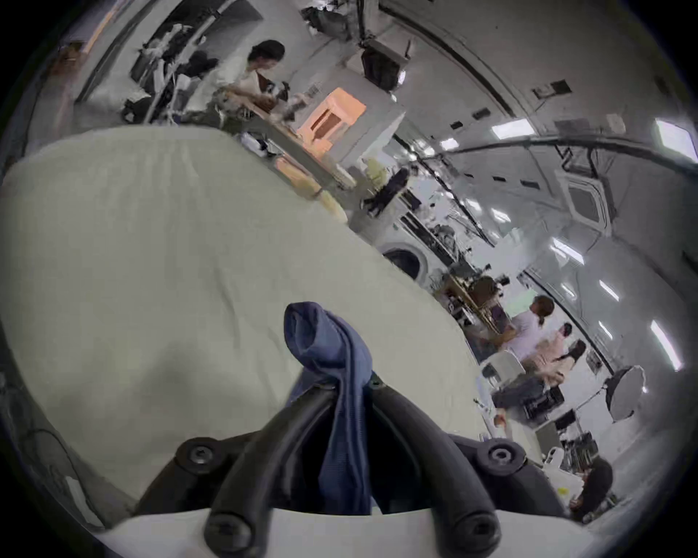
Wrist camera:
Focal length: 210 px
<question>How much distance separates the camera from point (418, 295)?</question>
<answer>102.0 cm</answer>
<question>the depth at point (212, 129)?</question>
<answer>64.5 cm</answer>
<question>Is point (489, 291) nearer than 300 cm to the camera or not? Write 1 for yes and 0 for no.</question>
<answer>1</answer>
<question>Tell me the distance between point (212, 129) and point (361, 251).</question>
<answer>91.8 cm</answer>
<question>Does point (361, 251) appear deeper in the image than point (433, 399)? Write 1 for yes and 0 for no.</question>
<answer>1</answer>
